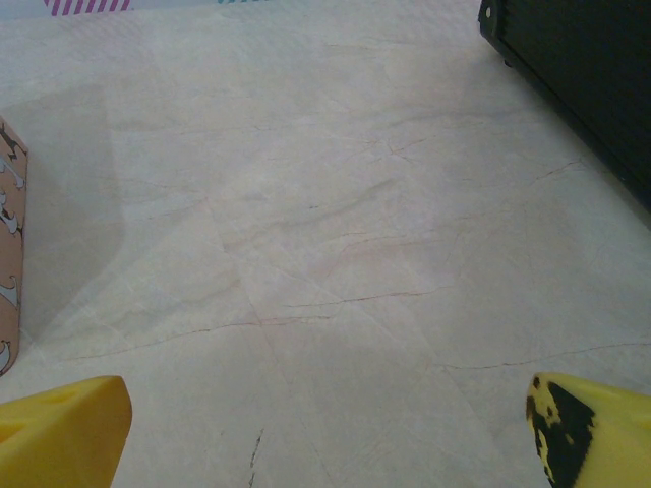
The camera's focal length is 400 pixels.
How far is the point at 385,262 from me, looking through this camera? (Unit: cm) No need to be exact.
Approximately 18 centimeters.
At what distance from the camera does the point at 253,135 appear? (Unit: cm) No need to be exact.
The camera is 25 centimeters from the point at 253,135.
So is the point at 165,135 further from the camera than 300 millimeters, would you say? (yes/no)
No
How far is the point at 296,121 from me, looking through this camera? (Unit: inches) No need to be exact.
10 inches, roughly.
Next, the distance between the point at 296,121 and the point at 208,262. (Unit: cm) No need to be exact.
~11 centimeters
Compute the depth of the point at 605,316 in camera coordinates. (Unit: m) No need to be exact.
About 0.16 meters.
